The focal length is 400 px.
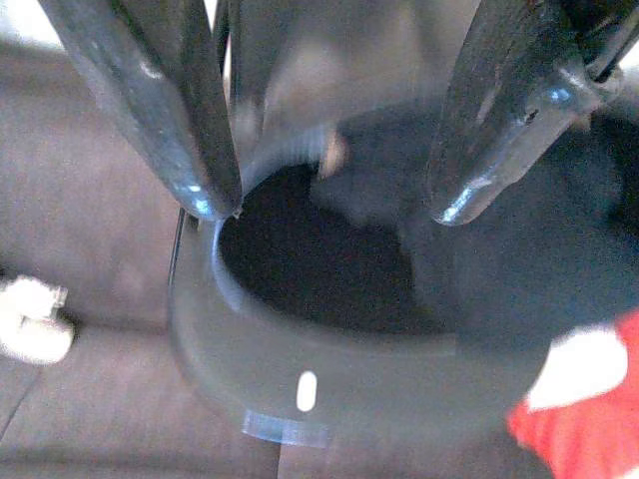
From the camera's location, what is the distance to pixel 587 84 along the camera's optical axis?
57 millimetres

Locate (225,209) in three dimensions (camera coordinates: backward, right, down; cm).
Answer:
(-9.4, -2.2, -0.8)

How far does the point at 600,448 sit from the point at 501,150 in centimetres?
53.0

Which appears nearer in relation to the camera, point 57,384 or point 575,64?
point 575,64

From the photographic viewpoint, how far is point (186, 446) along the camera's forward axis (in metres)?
0.519

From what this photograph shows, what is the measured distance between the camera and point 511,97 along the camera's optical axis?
0.208 feet

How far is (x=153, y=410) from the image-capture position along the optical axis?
525mm

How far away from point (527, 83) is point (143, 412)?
23.16 inches

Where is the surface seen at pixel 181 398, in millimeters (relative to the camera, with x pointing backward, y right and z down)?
(-533, -187, 209)

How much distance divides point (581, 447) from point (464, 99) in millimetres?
532

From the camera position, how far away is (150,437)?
0.517m

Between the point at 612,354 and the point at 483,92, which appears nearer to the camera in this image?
the point at 483,92

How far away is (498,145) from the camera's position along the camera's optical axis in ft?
0.225

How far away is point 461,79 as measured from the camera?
0.082m

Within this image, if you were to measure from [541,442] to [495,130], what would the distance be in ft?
1.776

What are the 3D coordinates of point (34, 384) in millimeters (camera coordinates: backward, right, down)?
(-523, -377, 187)

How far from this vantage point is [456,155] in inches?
3.34

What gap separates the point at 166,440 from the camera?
51.8 centimetres

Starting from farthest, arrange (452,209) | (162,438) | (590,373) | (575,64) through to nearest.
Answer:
(162,438)
(590,373)
(452,209)
(575,64)

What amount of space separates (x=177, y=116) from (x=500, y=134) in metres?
0.052

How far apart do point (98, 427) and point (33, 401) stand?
9.2 cm

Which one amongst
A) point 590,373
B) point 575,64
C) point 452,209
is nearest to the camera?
point 575,64
